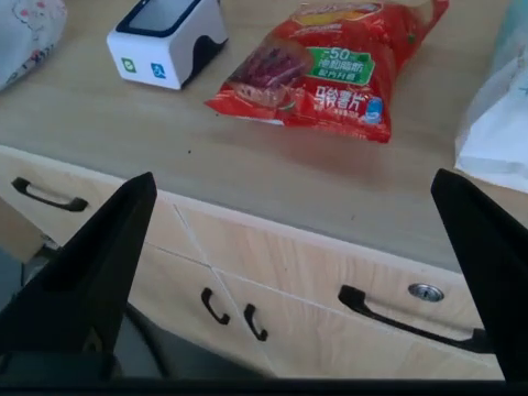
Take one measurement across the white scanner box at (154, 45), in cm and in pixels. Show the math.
True size ≈ 13.1 cm
Edge pixels: (107, 45), (223, 45)
Size in the image = 223 - 107 = 116 px
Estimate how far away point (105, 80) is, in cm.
43.9
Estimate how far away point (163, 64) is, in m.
0.38
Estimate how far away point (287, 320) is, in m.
0.45
